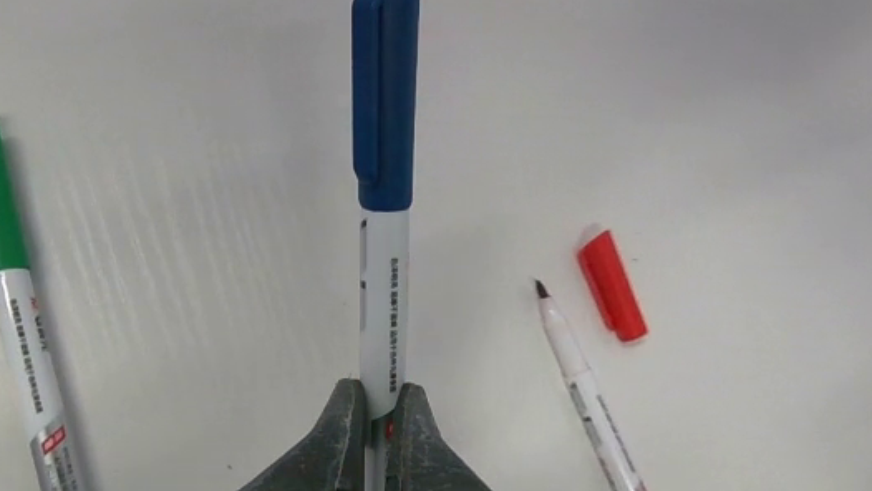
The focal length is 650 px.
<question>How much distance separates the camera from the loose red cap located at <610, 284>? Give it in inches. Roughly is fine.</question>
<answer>9 inches.</answer>
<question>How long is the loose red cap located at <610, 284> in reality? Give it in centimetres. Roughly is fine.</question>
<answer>5 centimetres.</answer>
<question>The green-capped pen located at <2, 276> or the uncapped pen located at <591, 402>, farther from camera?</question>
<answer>The uncapped pen.</answer>
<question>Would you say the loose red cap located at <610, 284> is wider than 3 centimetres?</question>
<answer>No.</answer>
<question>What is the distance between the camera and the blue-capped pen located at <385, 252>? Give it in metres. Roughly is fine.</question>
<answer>0.13 metres.</answer>
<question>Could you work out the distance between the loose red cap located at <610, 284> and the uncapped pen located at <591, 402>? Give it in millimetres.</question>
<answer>44 millimetres.</answer>
